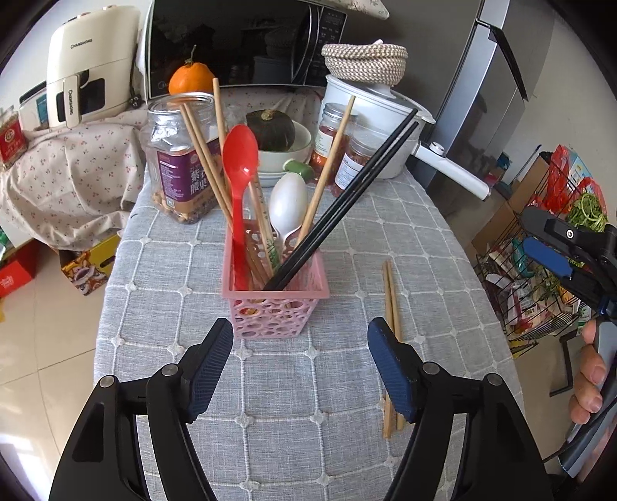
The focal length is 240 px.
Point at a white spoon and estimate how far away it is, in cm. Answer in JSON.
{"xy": [288, 204], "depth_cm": 19.3}
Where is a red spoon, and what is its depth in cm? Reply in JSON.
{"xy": [241, 152], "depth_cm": 15.3}
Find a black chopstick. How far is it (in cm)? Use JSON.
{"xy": [358, 185], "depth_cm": 16.9}
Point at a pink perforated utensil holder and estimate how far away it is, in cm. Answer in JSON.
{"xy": [260, 313], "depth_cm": 19.0}
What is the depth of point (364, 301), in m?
0.29
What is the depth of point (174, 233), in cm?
29.5
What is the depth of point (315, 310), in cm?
27.3
